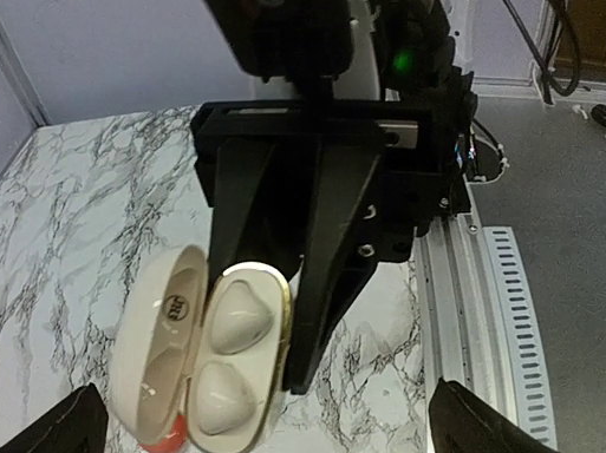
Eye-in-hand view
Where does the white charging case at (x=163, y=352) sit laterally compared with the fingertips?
2.6 centimeters to the left.
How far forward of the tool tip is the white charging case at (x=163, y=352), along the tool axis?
Roughly 0.7 centimeters.
